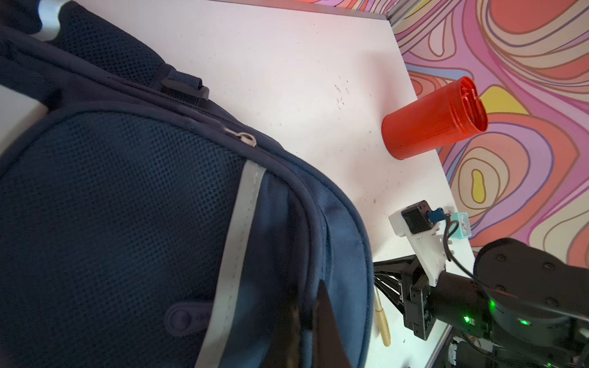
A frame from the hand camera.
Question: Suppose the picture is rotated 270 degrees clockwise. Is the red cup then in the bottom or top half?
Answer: top

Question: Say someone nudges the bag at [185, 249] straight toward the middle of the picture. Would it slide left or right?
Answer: right

